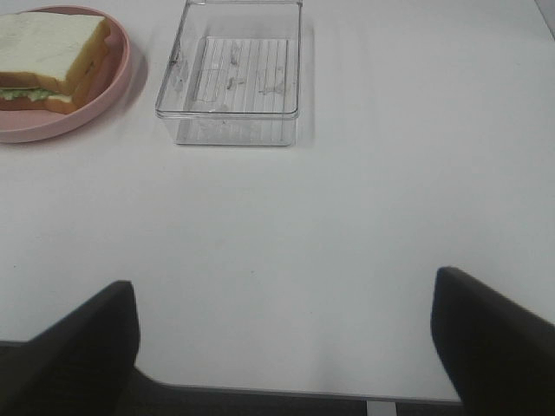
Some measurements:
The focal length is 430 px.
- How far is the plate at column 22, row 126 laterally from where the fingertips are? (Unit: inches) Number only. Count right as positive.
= -10.0
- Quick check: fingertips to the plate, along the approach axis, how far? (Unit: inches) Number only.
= 13.6
